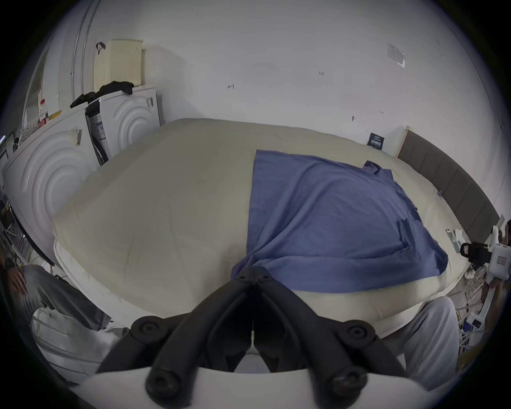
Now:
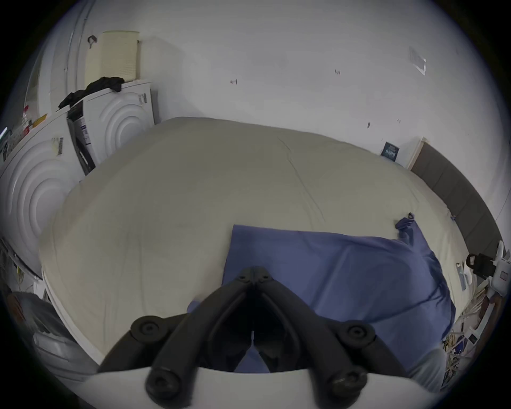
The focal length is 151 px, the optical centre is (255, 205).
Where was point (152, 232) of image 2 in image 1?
[178, 187]
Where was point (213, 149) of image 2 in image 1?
[218, 139]
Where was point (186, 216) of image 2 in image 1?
[204, 176]
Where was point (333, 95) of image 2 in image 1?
[318, 93]
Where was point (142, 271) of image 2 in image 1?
[171, 210]
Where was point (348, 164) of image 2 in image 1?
[331, 148]
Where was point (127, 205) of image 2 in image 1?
[152, 175]
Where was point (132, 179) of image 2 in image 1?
[153, 160]
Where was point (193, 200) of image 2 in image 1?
[208, 168]
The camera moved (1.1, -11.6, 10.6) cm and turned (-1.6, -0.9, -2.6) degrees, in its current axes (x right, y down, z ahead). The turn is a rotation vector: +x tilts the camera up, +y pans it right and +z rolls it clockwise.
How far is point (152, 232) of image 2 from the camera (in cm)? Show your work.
Match in image 1: (178, 187)
Lens distortion: too large to triangulate
Depth by eye: about 24.6 cm
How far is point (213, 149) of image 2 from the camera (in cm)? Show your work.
Match in image 1: (218, 139)
Lens distortion: too large to triangulate
Depth by eye: about 50.5 cm
